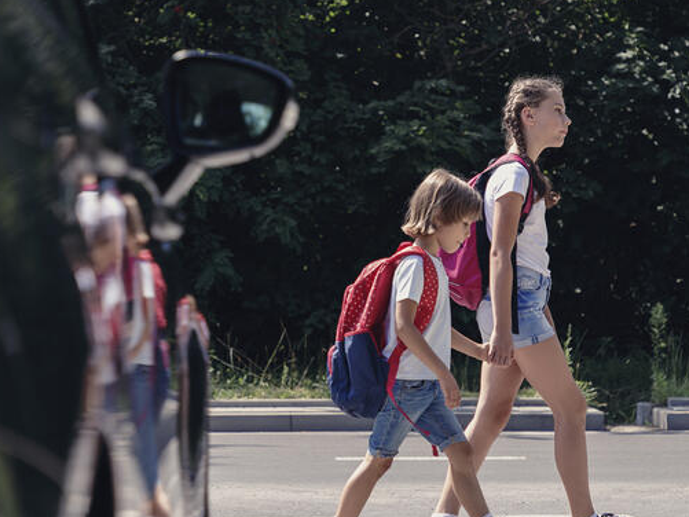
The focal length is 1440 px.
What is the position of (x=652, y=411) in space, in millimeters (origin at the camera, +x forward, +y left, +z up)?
(12801, -2700, -1347)

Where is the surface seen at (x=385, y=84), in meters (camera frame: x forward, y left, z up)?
(17.52, -0.50, 2.10)

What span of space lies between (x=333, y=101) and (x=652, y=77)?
3891 millimetres

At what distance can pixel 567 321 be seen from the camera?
18235 mm

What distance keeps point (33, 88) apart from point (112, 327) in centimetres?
35

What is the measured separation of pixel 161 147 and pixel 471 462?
35.1ft

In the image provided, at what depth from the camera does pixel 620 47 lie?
703 inches

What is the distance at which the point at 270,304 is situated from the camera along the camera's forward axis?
16.8 metres

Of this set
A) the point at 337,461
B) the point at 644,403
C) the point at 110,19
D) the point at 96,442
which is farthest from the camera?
the point at 110,19

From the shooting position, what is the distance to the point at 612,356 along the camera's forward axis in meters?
17.3

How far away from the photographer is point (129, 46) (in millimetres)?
16509

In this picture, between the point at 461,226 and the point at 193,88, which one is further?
the point at 461,226

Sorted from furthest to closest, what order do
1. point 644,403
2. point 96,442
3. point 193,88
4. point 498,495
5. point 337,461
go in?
point 644,403
point 337,461
point 498,495
point 193,88
point 96,442

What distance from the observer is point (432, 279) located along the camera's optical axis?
553cm

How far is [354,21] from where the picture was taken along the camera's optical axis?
17570 mm

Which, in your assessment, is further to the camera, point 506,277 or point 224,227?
point 224,227

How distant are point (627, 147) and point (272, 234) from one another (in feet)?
15.6

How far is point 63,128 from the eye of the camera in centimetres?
164

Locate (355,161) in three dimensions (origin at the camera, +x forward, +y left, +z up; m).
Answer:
(16.62, -0.12, 1.11)

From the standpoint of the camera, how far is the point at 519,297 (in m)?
5.79

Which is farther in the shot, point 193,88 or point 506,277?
point 506,277

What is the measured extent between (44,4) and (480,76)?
16.0 meters

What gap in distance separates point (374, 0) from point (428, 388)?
12476mm
